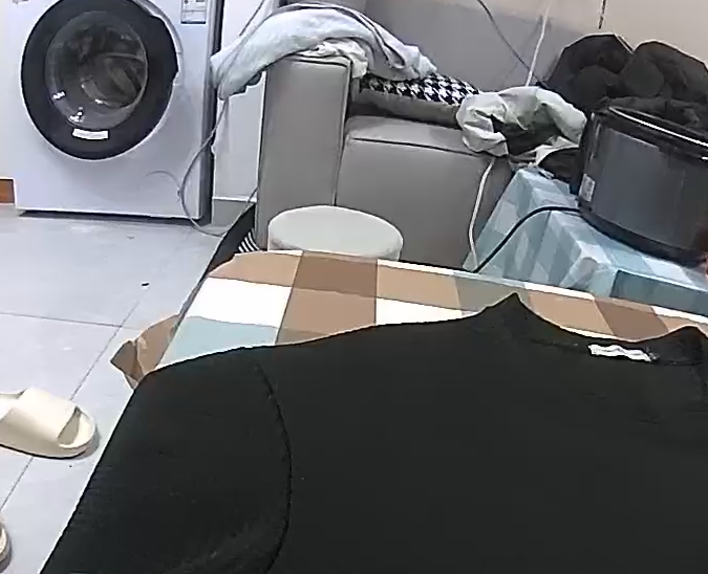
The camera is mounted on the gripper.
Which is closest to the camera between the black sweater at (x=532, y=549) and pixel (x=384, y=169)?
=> The black sweater at (x=532, y=549)
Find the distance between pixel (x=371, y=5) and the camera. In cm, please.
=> 238.9 centimeters
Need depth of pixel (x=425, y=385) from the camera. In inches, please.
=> 18.8 inches
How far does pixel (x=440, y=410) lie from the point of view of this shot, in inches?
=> 17.8 inches
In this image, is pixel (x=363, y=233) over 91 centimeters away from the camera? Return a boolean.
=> True
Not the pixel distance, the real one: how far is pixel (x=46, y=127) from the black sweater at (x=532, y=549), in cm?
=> 211.1 centimeters
